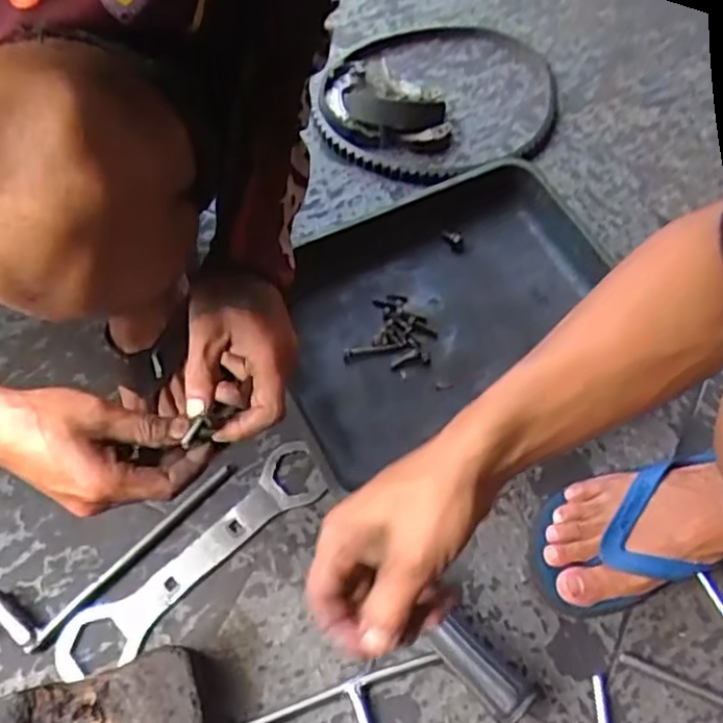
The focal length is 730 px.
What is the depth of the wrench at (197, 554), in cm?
62.2
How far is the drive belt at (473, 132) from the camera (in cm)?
87.4
